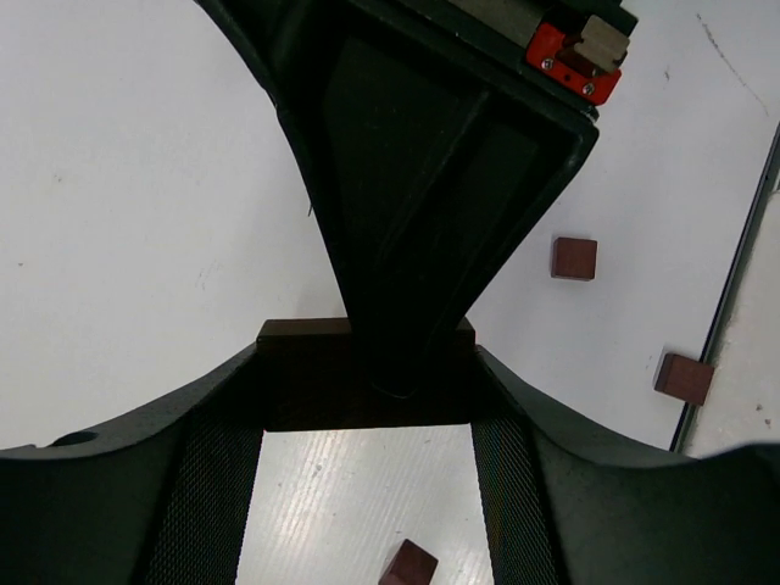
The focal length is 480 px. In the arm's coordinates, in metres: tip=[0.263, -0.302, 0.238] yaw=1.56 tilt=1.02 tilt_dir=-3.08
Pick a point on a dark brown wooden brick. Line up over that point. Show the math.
Dark brown wooden brick: at (684, 378)
Where the gripper would land: (369, 352)
Gap right in the picture: about 0.196 m
Gap up in the picture: about -0.012 m
Picture right, in the arm's axes = (cos(yaw), sin(yaw)) = (cos(1.56), sin(1.56)) = (0.011, 1.000)
Picture up, in the arm's axes = (-sin(yaw), cos(yaw)) = (-1.000, 0.011)
Move = gap right * picture right + gap up * picture up = 0.196 * (0.011, 1.000) + (-0.012) * (-1.000, 0.011) = (0.014, 0.196) m
Goal = tip + move = (0.263, -0.302) + (0.014, 0.196) = (0.277, -0.106) m
Length of the move = sqrt(0.014^2 + 0.196^2) = 0.196 m
Already lined up (within 0.02 m)? 0.196 >= 0.02, so no
